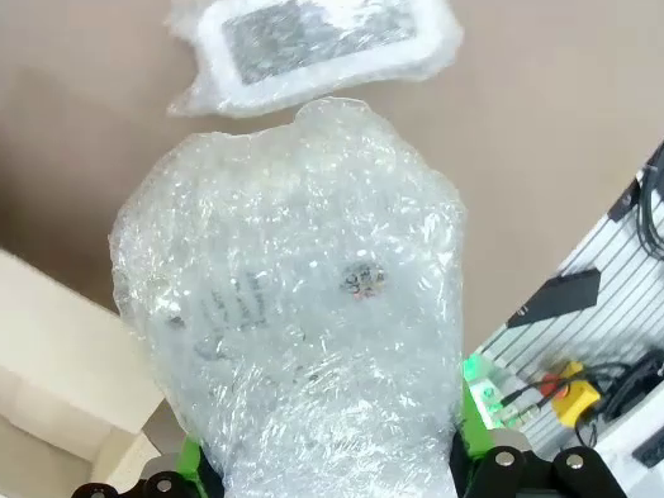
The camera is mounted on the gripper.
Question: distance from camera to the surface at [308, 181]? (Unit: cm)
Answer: 9.5 cm

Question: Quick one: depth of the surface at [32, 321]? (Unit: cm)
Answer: 25.0 cm

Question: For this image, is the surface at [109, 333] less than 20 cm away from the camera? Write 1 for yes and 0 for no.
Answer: 0

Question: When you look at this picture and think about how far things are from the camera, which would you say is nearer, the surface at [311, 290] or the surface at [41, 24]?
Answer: the surface at [311, 290]

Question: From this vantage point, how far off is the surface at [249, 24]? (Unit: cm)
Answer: 23.8 cm

